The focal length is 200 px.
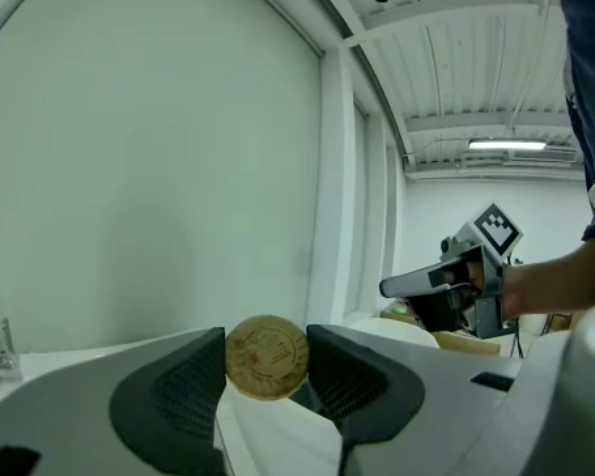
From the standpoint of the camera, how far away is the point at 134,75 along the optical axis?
33.7cm

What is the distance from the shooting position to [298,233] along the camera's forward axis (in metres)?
1.069

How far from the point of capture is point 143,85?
36.7cm

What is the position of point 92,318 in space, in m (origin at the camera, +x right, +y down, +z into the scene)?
(-0.509, 0.215, 0.319)

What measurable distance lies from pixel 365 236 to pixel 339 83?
1.356 meters

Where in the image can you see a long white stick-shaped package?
(238, 464)

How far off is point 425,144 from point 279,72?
10.397 feet

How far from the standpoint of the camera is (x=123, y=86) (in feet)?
1.060

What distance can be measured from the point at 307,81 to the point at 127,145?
1175 mm

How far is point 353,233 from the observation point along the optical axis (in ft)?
5.558

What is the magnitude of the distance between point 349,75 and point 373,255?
1577 mm

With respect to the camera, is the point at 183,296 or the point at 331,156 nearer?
the point at 183,296

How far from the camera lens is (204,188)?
0.589 meters

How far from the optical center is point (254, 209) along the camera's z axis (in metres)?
0.787

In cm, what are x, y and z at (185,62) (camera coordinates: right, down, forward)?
(-35.1, -59.9, 45.5)

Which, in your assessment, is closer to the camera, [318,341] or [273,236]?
[318,341]

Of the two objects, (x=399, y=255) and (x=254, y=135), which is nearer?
(x=254, y=135)

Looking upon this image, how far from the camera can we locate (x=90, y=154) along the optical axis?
296 millimetres
